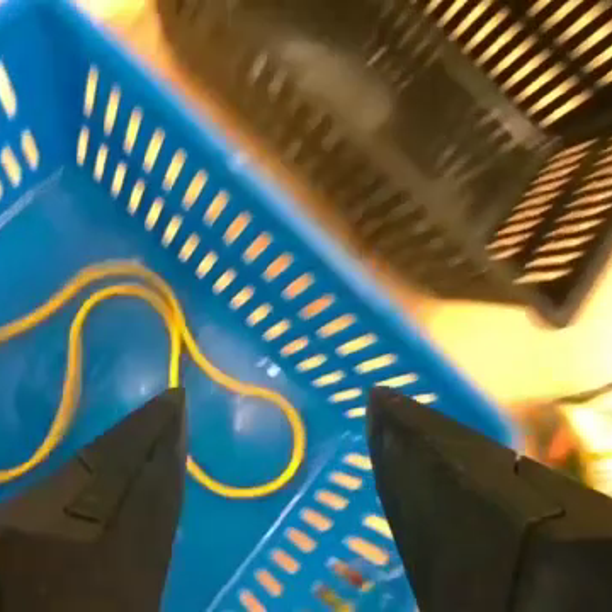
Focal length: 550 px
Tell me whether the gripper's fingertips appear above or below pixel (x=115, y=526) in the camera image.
In the camera image, the gripper's fingertips are above pixel (x=115, y=526).
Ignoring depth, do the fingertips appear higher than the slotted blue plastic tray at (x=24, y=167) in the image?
No.
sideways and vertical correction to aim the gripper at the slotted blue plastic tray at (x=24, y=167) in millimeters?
Shift it 69 mm to the left and 41 mm up.
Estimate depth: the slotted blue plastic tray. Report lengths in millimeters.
It's roughly 155 mm from the lens.
